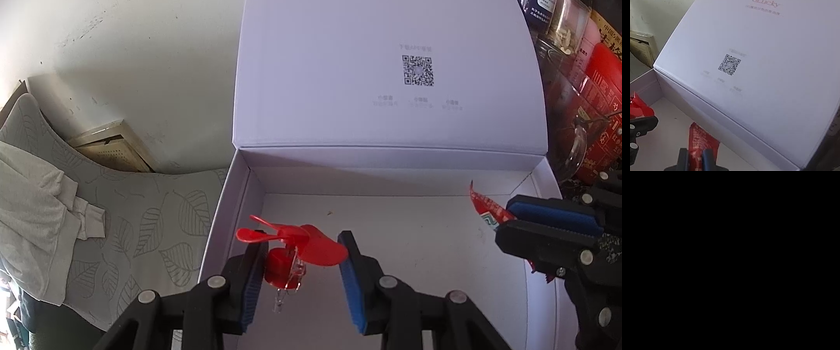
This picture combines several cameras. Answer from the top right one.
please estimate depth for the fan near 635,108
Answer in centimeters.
Somewhere near 15.9 cm.

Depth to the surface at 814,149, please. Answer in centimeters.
That's 11.9 cm.

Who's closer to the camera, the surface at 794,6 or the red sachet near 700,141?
It's the red sachet near 700,141.

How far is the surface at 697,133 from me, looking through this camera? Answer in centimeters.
Approximately 12.4 cm.

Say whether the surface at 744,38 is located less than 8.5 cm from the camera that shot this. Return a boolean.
false

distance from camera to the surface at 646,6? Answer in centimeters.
Looks like 56.9 cm.

